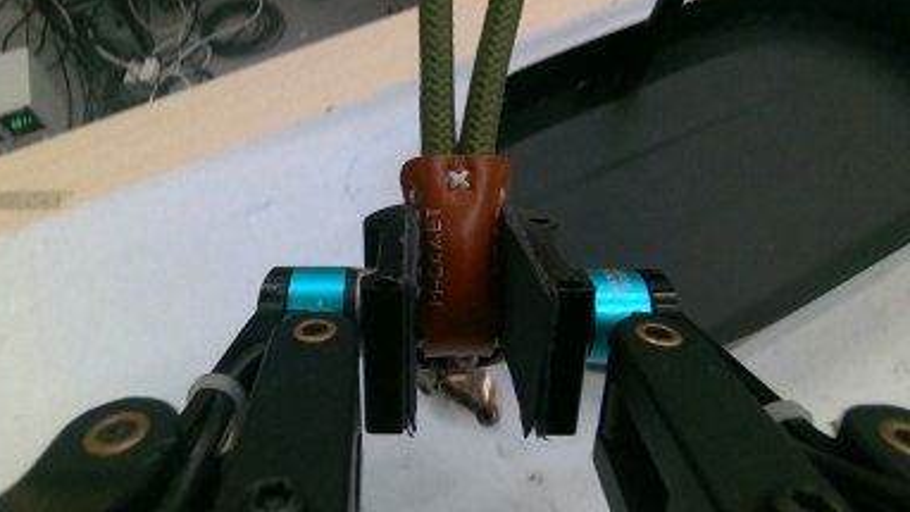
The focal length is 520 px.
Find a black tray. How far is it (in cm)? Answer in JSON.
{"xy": [715, 172], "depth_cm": 25.6}
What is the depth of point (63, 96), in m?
1.26
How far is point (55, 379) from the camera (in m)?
0.22
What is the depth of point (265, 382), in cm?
6.0
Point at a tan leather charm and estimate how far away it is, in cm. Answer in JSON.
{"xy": [456, 184], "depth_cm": 8.4}
